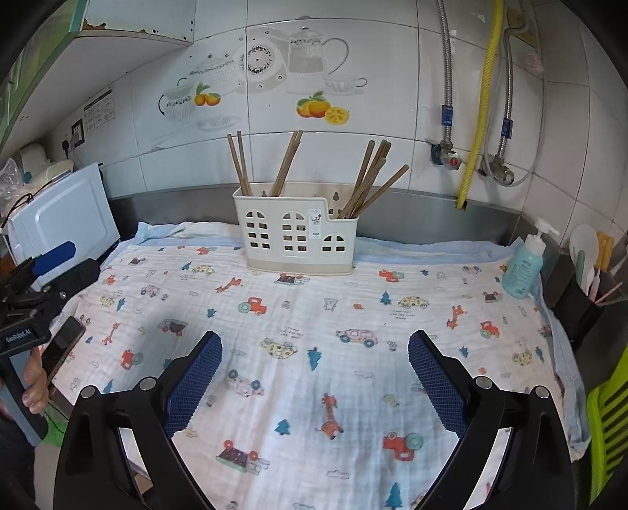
> ok so point column 201, row 84 and point column 145, row 171, which one is further away from the camera in this shot
point column 145, row 171
> In this photo, does point column 204, row 91 lie less than 200 mm from the point the shot was taken from?
Nope.
> What's the distance to point column 230, row 380 from the camera position, in millimeters?
256
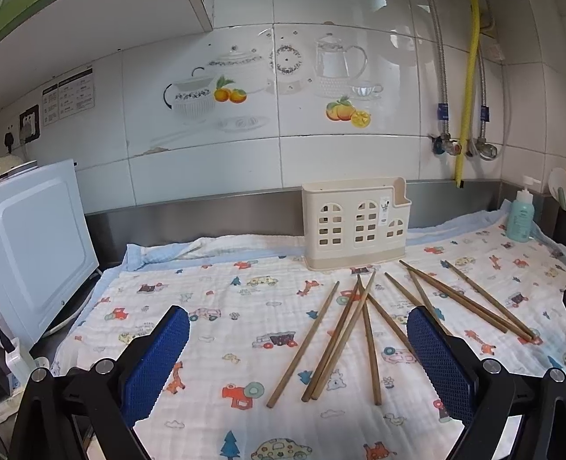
> ok so point column 356, row 314 and point column 211, row 171, which one is further away from the camera in this shot
point column 211, row 171
> In this photo, does point column 182, row 305 lie less than 830 mm from the point the shot was taken from?
Yep.
> What's the distance to point column 480, row 286 from the camera position, in millimeters?
354
